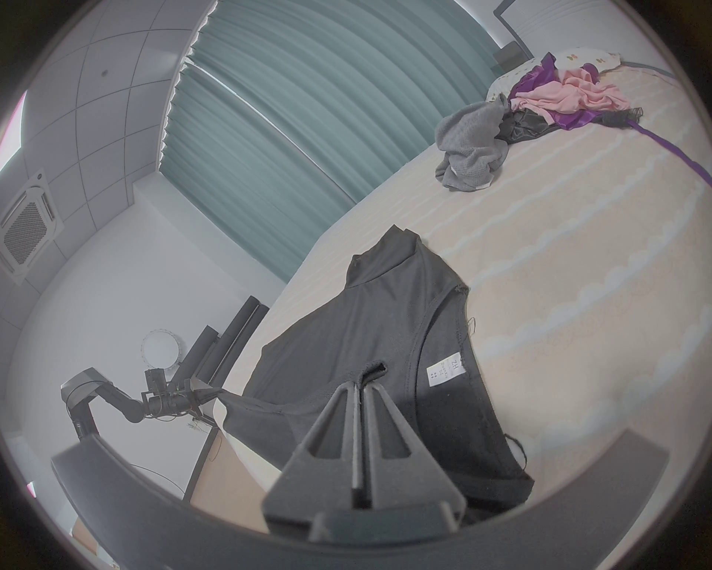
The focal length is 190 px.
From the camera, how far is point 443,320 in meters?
0.181

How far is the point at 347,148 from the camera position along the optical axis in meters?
1.360

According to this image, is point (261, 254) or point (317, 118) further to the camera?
point (261, 254)

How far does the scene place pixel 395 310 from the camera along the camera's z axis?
0.800ft

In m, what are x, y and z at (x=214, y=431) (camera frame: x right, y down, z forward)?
(-1.601, 1.663, 1.528)

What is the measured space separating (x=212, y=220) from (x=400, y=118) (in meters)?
2.530

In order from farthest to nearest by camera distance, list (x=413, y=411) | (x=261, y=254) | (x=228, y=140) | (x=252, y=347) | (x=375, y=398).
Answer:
(x=261, y=254) > (x=228, y=140) > (x=252, y=347) > (x=413, y=411) > (x=375, y=398)

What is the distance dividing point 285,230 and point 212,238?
1068mm

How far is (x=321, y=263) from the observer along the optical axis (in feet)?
2.672

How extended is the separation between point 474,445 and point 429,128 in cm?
167.9

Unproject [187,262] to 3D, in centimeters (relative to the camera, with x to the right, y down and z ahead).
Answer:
(-207.1, -27.4, 188.8)

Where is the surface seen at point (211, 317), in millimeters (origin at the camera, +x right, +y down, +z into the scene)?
(-1723, 384, 1945)

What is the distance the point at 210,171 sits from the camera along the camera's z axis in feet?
5.503

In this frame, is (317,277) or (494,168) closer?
(494,168)

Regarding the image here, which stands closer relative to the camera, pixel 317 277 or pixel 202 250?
pixel 317 277

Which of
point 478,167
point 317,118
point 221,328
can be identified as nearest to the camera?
point 478,167

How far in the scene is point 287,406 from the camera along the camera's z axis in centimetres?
25.1

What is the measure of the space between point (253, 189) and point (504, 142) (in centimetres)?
221.0

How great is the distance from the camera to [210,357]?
171.4cm

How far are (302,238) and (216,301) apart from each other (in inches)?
52.15

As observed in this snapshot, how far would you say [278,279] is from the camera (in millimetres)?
2681

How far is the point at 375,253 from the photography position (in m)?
0.396

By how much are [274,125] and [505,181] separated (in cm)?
188.8
